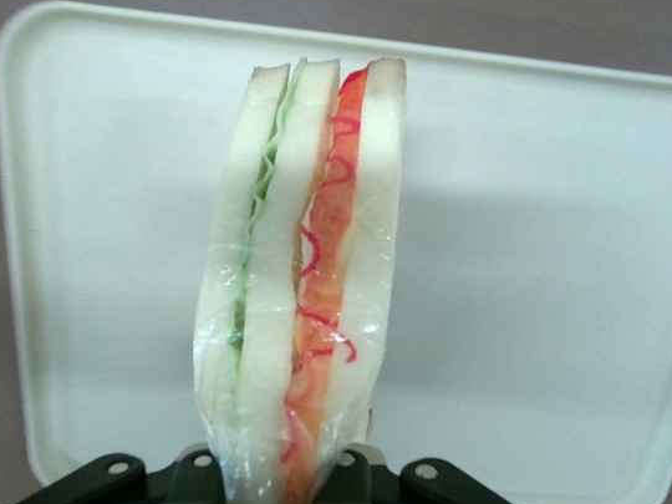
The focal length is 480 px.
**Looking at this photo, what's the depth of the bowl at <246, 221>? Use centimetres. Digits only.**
no bowl in this image

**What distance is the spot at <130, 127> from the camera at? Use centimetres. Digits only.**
23.1

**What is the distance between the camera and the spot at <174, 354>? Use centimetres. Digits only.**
26.3

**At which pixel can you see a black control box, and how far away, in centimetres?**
can't see any black control box

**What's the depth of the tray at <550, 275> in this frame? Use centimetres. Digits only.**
26.0

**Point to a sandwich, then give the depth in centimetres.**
<303, 299>, 11.5 centimeters

